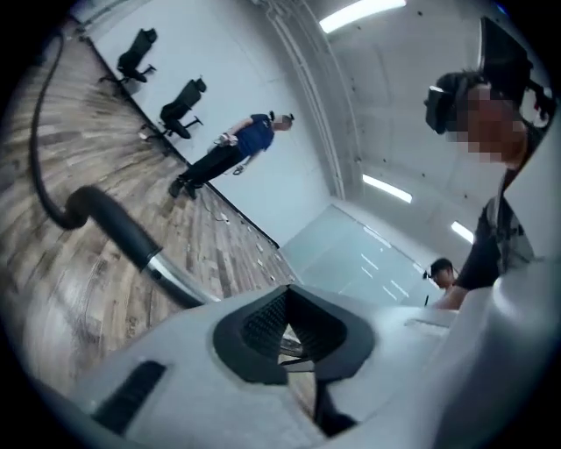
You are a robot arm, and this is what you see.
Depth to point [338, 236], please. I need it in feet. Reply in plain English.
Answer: The camera is 11.6 ft from point [338, 236].
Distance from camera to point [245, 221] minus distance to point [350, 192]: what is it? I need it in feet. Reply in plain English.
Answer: Around -2.8 ft, I think.
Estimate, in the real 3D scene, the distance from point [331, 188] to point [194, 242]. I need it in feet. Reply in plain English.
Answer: ~13.8 ft
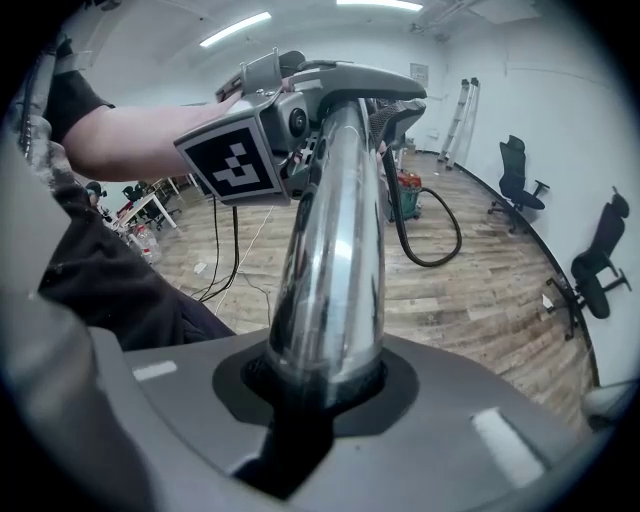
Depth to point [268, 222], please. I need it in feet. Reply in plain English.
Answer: The camera is 5.5 ft from point [268, 222].
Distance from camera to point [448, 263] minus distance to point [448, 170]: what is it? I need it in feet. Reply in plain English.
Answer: Around -4.1 ft, I think.
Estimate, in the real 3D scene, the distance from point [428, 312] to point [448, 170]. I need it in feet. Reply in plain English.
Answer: ~10.2 ft
